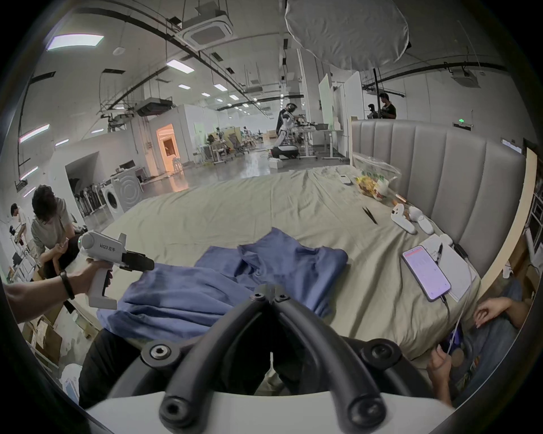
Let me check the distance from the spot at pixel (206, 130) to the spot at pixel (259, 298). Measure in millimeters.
7886 millimeters

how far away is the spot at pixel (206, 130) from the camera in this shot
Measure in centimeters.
620.7 centimeters

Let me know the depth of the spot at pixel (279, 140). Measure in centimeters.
383.2 centimeters

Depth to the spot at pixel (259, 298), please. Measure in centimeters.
8.7 centimeters

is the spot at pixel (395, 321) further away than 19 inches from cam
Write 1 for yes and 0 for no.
0

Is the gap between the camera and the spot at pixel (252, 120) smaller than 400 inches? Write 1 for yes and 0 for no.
1

